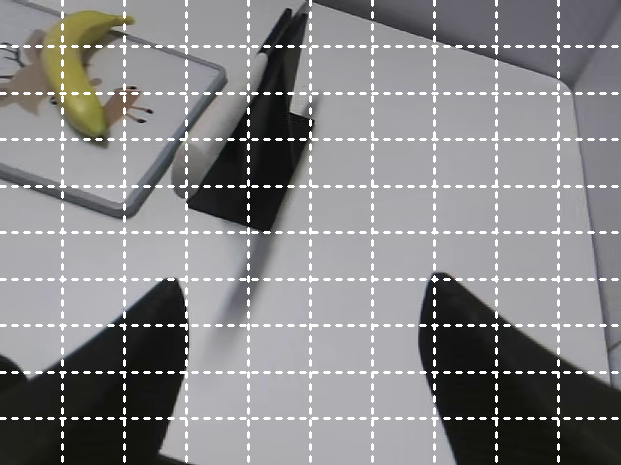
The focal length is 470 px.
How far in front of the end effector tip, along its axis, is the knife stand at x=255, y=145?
Looks like 263 millimeters.
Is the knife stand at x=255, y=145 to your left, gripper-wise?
Yes.
